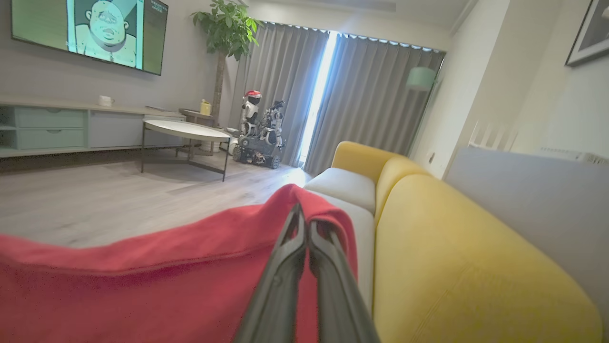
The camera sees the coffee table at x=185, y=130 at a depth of 6.8ft.
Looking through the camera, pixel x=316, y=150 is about 12.4ft away.
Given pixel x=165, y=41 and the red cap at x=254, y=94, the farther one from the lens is the red cap at x=254, y=94.
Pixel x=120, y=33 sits 6.6ft from the camera.
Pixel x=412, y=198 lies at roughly 3.0ft from the camera.
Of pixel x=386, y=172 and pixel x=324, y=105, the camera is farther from pixel x=324, y=105.
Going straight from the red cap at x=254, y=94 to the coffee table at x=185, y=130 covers 5.9ft.
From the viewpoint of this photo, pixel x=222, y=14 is 9.4ft away.
